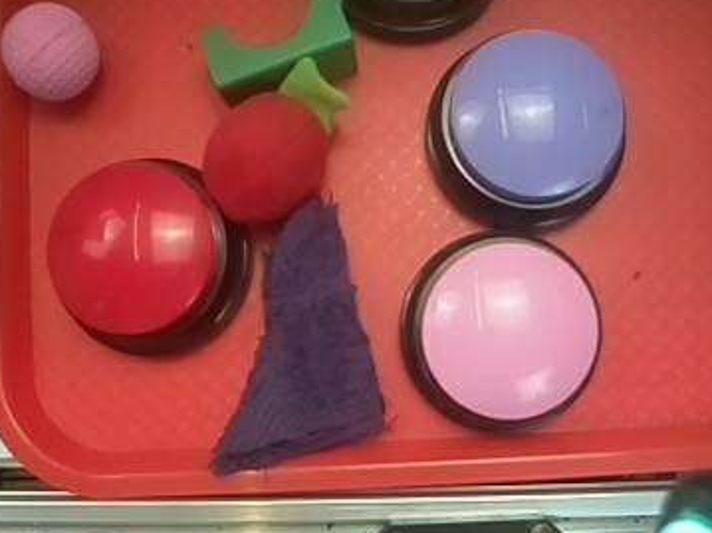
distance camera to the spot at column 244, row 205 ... 267 millimetres
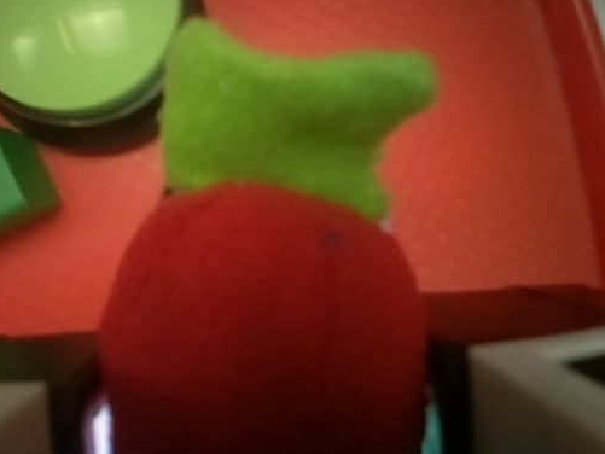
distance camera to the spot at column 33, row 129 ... 125 millimetres
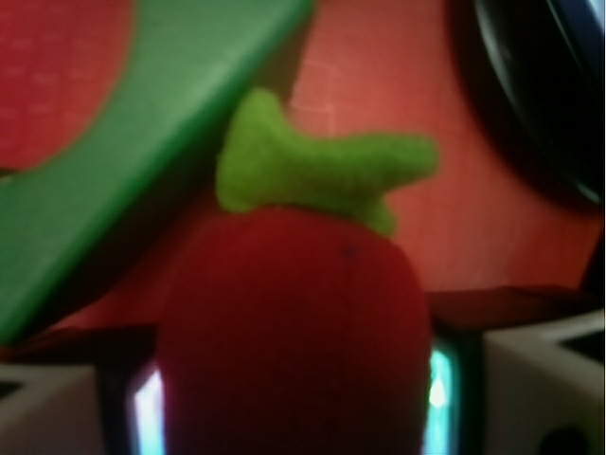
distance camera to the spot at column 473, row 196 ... 69 millimetres
